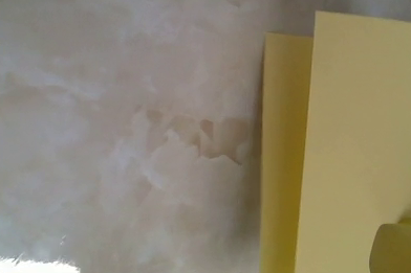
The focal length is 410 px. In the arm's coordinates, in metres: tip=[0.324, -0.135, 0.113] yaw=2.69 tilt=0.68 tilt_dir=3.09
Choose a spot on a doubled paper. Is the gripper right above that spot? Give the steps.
Doubled paper: at (360, 172)
Going straight down, the gripper lands at: (24, 133)
Offset right in the picture ~ 0.140 m
Offset up in the picture ~ -0.027 m
Picture right, in the arm's axes = (cos(yaw), sin(yaw)) = (cos(2.69), sin(2.69)) = (-0.900, 0.436)
Picture up, in the arm's axes = (-sin(yaw), cos(yaw)) = (-0.436, -0.900)
Move = offset right * picture right + offset up * picture up = 0.140 * (-0.900, 0.436) + (-0.027) * (-0.436, -0.900) = (-0.114, 0.085) m
New position = tip + move = (0.324, -0.135) + (-0.114, 0.085) = (0.210, -0.050) m
Distance to move = sqrt((-0.114)**2 + 0.085**2) = 0.142 m
Lined up (within 0.02 m)? 0.142 >= 0.02, so no
